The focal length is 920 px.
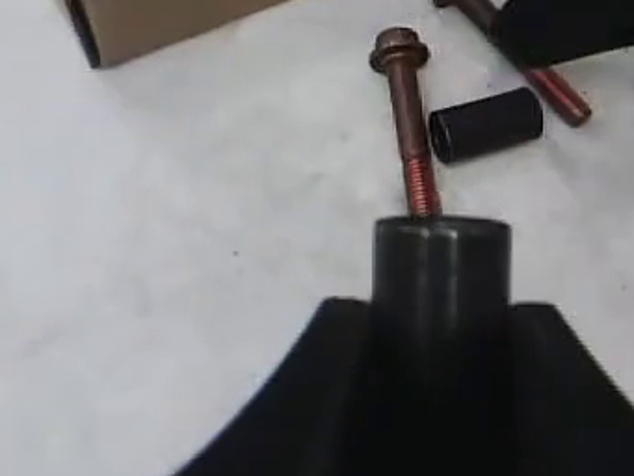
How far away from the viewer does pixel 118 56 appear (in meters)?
0.295

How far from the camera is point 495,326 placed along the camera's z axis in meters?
0.108

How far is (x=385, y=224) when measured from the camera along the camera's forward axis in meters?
0.116

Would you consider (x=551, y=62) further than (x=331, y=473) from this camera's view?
Yes

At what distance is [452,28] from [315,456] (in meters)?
0.250

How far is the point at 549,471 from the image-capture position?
88mm

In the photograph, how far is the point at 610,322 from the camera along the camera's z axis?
269 millimetres

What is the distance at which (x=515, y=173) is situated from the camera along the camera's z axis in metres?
0.289

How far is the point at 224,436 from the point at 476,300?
3.5 centimetres

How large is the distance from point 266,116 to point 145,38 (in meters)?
0.045

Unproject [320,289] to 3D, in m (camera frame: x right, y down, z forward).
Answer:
(0.001, 0.015, 0.272)

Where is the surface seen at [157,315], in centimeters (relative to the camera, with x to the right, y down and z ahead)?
(-4.4, 2.1, 26.9)

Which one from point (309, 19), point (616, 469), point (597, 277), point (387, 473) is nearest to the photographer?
point (616, 469)

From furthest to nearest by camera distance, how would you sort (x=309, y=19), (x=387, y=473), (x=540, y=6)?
(x=309, y=19)
(x=540, y=6)
(x=387, y=473)

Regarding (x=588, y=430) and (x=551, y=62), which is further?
(x=551, y=62)

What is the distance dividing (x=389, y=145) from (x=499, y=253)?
7.30 inches

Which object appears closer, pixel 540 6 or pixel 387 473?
pixel 387 473

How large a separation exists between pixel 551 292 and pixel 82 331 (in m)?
0.133

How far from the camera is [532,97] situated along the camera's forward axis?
0.930 feet

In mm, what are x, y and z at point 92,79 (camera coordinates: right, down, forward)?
(-71, -51, 300)

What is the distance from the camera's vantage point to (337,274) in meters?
0.274

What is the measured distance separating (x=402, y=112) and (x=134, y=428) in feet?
0.388

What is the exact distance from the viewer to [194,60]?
303 millimetres
